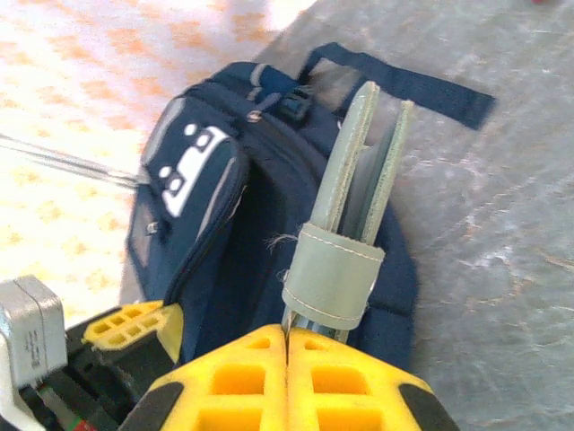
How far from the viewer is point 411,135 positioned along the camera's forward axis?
0.989 feet

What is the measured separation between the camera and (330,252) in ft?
0.27

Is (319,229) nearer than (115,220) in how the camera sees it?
Yes

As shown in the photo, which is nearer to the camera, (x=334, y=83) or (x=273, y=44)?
(x=334, y=83)

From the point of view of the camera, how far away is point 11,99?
24.80 inches

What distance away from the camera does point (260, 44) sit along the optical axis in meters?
0.53

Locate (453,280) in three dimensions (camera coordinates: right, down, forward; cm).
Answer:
(11.6, 4.8, 24.8)

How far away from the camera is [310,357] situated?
7.3cm

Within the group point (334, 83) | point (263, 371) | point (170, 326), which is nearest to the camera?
point (263, 371)

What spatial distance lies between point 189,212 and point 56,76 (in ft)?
1.41

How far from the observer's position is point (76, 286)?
0.78 meters

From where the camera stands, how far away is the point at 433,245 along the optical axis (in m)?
0.27

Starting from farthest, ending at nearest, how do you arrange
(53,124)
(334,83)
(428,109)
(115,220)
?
(115,220), (53,124), (334,83), (428,109)

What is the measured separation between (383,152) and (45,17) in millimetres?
590

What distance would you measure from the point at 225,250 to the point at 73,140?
66.0 cm

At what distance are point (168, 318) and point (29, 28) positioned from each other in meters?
0.50

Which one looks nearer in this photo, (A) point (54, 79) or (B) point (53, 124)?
(A) point (54, 79)

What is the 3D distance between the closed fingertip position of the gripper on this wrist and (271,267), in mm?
176

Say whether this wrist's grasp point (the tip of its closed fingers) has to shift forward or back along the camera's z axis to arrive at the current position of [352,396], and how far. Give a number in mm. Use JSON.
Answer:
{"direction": "back", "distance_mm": 33}

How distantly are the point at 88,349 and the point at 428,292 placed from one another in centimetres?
23.5

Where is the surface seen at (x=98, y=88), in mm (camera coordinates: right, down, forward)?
(-338, -218, 611)

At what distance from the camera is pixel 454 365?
9.27 inches

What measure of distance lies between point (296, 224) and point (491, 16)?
0.22 meters

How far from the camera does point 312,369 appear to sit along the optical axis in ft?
0.23

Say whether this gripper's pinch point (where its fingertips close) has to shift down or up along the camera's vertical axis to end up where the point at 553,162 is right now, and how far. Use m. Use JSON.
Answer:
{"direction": "up", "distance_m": 0.066}

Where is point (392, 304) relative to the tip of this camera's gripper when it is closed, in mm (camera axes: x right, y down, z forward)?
(71, 30, 153)

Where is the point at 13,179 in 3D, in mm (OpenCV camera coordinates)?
(-599, -72, 749)
